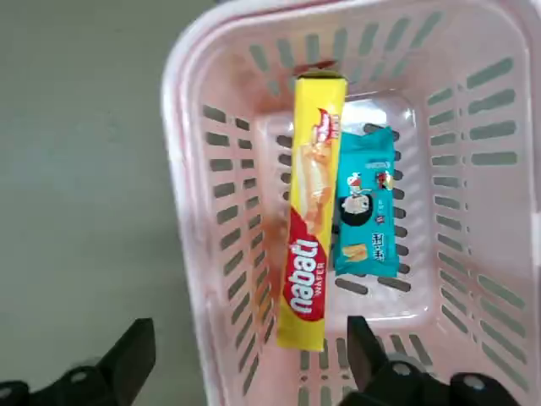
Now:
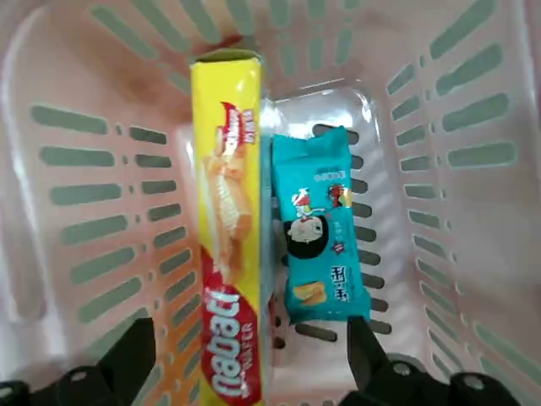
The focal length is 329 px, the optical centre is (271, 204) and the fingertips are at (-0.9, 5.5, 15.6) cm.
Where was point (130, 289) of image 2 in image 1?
[237, 234]
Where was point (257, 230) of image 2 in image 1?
[333, 198]
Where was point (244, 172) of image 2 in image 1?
[330, 158]
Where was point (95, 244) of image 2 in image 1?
[224, 200]
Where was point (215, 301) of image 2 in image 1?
[299, 246]
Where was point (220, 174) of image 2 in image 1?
[312, 158]
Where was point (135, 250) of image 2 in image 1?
[238, 207]
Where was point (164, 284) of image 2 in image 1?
[250, 235]
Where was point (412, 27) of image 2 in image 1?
[454, 63]
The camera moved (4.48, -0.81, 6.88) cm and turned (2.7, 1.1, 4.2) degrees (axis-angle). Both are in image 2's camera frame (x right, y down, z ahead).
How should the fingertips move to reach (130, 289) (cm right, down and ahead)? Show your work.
Match in image 1: (237, 234)
Lens distortion: small
With the camera's turn undone = (237, 234) rotated by (-2.7, -1.1, -4.2) degrees = (233, 252)
Parallax in x = 233 - 130 = 103 px
Pixels from centre = 233 - 271 = -38 px
Depth = (focal length * move right - pixels from centre * move ahead) / parallax = (329 * 4.48 - (-38) * 6.88) / 103 = (1473.92 - (-261.44)) / 103 = 1735.36 / 103 = 16.8 cm
Right of the camera = (x - centre x) * depth / focal length = (130 - 271) * 16.8 / 329 = -7.2 cm
Down from the camera = (y - centre y) * depth / focal length = (289 - 204) * 16.8 / 329 = 4.3 cm
From the fingertips = (right, down, depth) - fingertips = (-7.2, 4.3, 16.8) - (-0.9, 5.5, 15.6) = (-6.3, -1.2, 1.2) cm
Between the fingers? no
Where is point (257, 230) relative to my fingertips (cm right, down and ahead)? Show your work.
Match in image 1: (333, 198)
Lens distortion: small
With the camera's turn undone = (333, 198) rotated by (-2.7, -1.1, -4.2) degrees = (326, 209)
Parallax in x = 326 - 257 = 69 px
Pixels from centre = 326 - 271 = 55 px
Depth = (focal length * move right - pixels from centre * move ahead) / parallax = (329 * 4.48 - 55 * 6.88) / 69 = (1473.92 - 378.4) / 69 = 1095.52 / 69 = 15.9 cm
Right of the camera = (x - centre x) * depth / focal length = (257 - 271) * 15.9 / 329 = -0.7 cm
Down from the camera = (y - centre y) * depth / focal length = (230 - 204) * 15.9 / 329 = 1.3 cm
From the fingertips = (right, down, depth) - fingertips = (-0.7, 1.3, 15.9) - (-0.9, 5.5, 15.6) = (0.2, -4.2, 0.3) cm
Between the fingers? no
